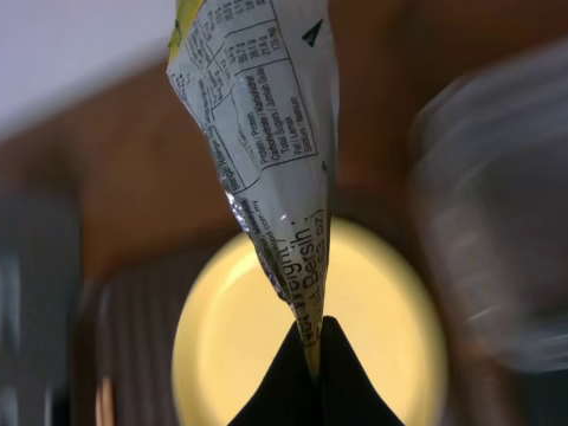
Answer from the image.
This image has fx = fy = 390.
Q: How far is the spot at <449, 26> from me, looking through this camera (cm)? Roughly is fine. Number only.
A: 29
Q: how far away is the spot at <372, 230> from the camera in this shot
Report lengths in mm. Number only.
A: 274
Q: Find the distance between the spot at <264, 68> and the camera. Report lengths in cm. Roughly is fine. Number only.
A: 8
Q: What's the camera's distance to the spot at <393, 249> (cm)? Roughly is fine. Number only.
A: 27
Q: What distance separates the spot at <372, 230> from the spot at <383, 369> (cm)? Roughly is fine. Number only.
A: 9
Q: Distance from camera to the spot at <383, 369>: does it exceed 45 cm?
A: no
